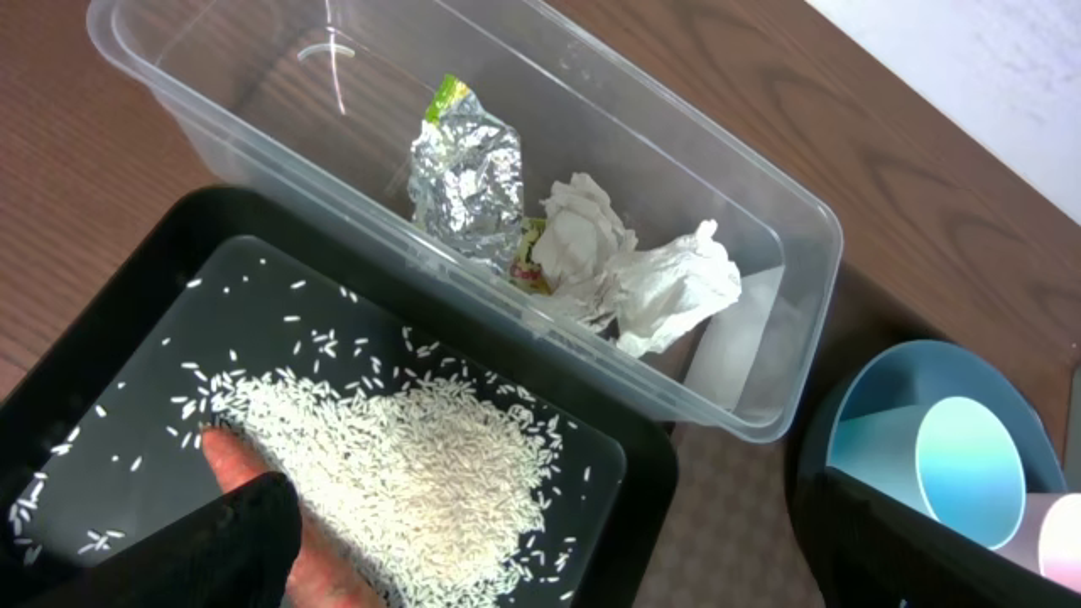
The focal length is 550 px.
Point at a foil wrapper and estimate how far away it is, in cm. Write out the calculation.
Position in the image: (467, 146)
Edge pixels: (414, 141), (523, 201)
Size in the image = √((523 − 414)² + (201 − 141)²) = 124 px
Real size ≈ 6.5 cm
Distance = focal length × real size ÷ size in the image = 550 × 6.5 ÷ 124 = 28.8 cm
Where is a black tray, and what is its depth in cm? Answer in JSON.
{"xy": [144, 311], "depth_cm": 24.5}
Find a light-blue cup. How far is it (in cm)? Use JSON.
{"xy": [933, 453], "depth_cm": 31.4}
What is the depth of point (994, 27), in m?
0.421
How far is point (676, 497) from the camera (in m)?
0.318
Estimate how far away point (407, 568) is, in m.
0.263
